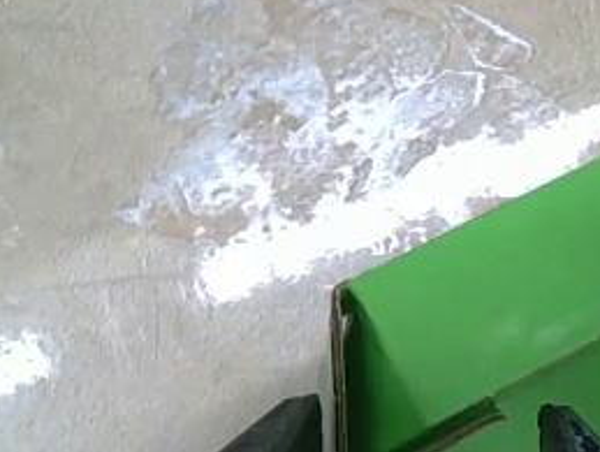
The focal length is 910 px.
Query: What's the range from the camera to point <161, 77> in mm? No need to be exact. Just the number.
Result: 209
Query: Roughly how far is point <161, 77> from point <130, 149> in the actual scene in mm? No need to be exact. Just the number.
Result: 17
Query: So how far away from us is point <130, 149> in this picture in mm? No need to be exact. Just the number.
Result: 206
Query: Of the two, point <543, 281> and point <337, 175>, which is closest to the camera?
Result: point <543, 281>
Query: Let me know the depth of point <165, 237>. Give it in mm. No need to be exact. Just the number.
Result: 203
